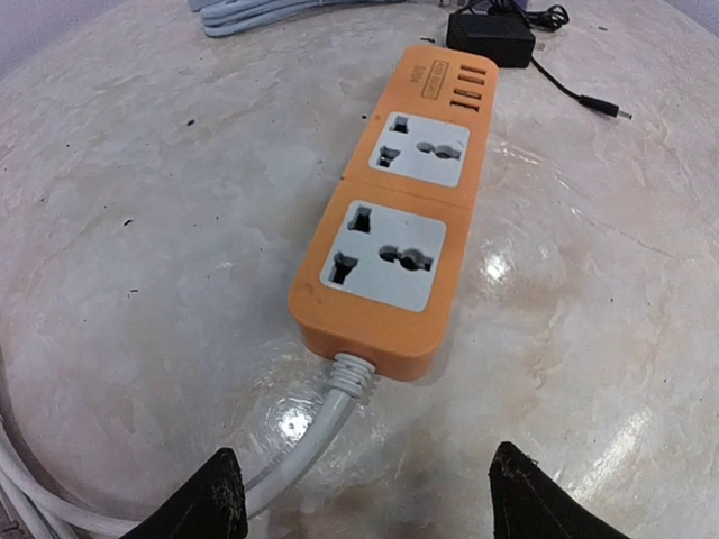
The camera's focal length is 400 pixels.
### Fill the blank with left or right so the sentence is incorrect for the camera view: 'The gripper is not to the ___ of the black adapter plug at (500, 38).'
Options: left | right
left

### Suppose a tracker confused the two and placed the black adapter plug at the orange USB power strip's location. In the image, is its error toward the left or right?
Options: left | right
left

### If the black adapter plug is ranked as more distant from the camera than the orange USB power strip, is that ranking wrong or correct?
Options: wrong | correct
correct

